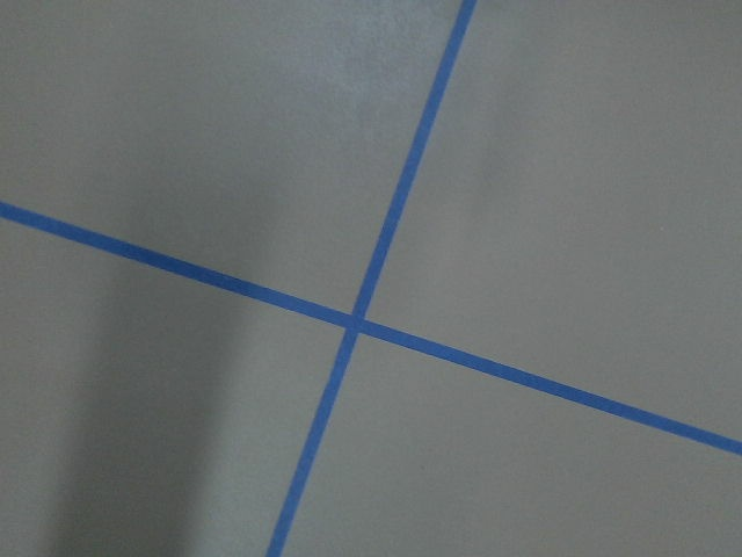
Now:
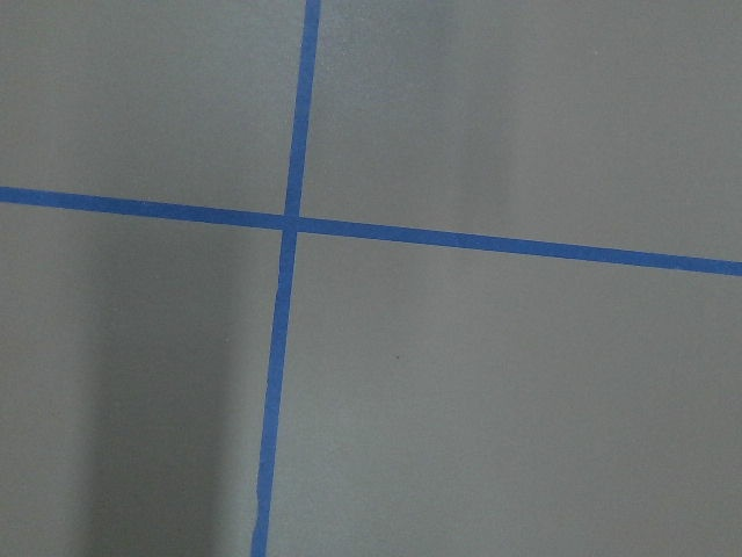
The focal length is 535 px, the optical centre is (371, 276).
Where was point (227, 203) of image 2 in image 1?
[301, 292]
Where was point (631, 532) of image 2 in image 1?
out of view
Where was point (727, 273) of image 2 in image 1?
[727, 449]
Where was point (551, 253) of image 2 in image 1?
[579, 400]
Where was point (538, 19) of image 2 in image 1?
[615, 186]
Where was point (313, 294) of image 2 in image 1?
[359, 392]
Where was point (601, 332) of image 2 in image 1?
[607, 480]
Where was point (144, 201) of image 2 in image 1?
[225, 273]
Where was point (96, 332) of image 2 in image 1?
[151, 386]
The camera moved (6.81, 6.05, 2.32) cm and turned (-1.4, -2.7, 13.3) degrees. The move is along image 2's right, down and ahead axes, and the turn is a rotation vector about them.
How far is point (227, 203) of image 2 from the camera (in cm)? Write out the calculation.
Match in image 1: (301, 292)
Lens distortion: small
With the camera's turn undone = (301, 292) rotated by (1.4, 2.7, -13.3) degrees = (330, 292)
Parallax in x = 330 - 227 = 103 px
Pixels from centre = 330 - 371 = -41 px
Depth = (focal length * move right - pixels from centre * move ahead) / parallax = (535 * 6.81 - (-41) * 2.32) / 103 = (3643.35 - (-95.12)) / 103 = 3738.47 / 103 = 36.3 cm
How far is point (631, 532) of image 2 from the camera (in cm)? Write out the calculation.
Match in image 1: out of view, so can't triangulate
Depth ~ 39.3 cm
